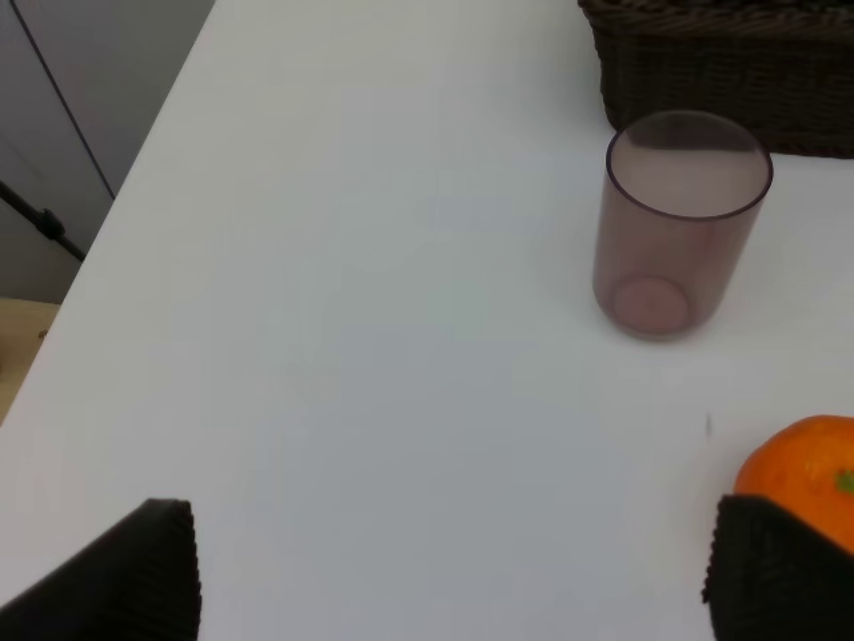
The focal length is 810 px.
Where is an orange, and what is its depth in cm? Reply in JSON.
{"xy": [802, 470], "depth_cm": 28.8}
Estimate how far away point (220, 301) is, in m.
0.414
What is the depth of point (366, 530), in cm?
34.5
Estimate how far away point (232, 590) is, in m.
0.332
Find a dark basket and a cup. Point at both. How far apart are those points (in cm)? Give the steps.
Dark basket: at (761, 63), depth ≈ 38.4 cm
Cup: at (689, 176), depth ≈ 36.5 cm
Gap across the image ≈ 6.9 cm
Depth gap = 38.4 − 36.5 = 1.9 cm
Straight-line distance = √(gap across the image² + depth gap²) = √(6.9² + 1.9²) = 7.2 cm
